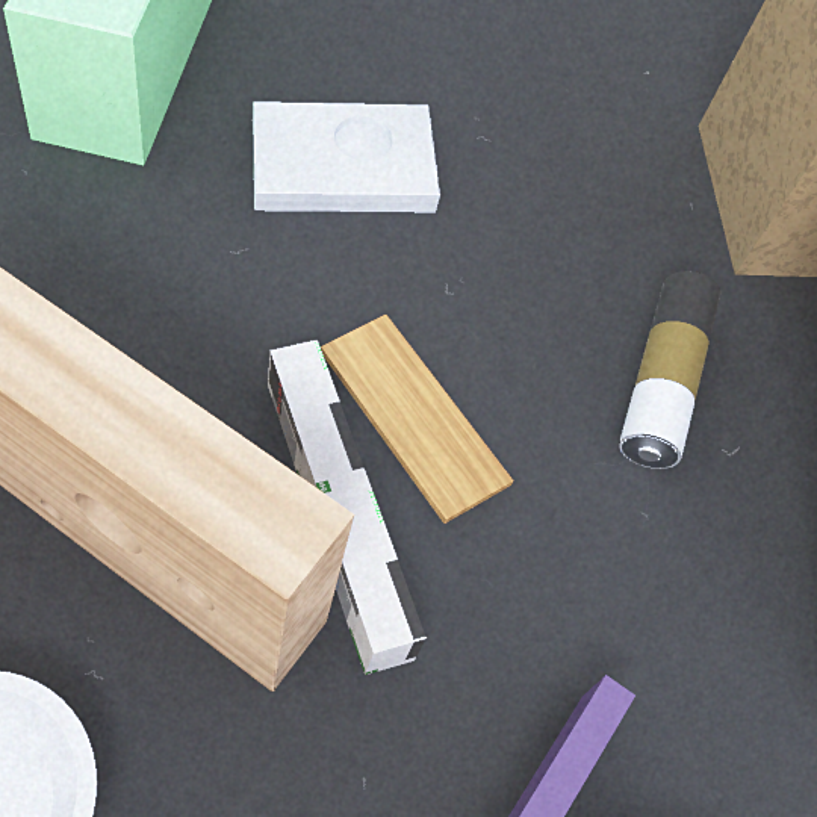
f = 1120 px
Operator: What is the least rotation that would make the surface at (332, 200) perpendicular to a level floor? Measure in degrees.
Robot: 2
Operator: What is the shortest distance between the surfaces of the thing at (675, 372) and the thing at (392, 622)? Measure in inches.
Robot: 3.2
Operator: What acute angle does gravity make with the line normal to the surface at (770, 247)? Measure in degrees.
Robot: 90
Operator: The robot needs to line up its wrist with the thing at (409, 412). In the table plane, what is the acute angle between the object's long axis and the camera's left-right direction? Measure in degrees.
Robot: 55
